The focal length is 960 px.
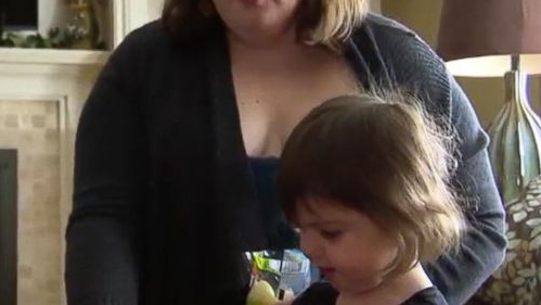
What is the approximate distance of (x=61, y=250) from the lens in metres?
3.02

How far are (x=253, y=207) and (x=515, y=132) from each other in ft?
4.43

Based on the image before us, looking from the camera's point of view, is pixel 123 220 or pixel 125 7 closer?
pixel 123 220

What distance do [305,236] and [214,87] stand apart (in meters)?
0.28

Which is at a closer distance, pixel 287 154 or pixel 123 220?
pixel 287 154

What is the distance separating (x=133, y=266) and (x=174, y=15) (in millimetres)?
283

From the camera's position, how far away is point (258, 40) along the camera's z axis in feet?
3.42

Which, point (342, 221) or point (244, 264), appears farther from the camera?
point (244, 264)

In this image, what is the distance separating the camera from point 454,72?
2520 millimetres

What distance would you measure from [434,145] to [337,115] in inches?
3.8

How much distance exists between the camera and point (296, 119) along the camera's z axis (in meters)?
1.03

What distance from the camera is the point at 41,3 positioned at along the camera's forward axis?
3.08 meters

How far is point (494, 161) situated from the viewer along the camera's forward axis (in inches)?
87.2

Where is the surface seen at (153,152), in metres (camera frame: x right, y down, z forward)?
(-0.12, 0.00, 1.01)

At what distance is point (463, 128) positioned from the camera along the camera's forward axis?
3.34 feet

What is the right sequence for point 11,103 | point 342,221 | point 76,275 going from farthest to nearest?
point 11,103 > point 76,275 > point 342,221

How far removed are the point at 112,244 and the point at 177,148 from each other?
126mm

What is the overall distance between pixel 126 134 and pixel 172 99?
6 cm

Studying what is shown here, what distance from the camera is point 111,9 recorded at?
119 inches

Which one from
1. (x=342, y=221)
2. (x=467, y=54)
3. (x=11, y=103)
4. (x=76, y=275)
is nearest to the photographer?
(x=342, y=221)

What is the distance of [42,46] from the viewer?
2958 millimetres

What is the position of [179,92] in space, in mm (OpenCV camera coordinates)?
(-98, -64, 1022)

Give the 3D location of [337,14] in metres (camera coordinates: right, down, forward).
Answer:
(0.07, -0.15, 1.01)
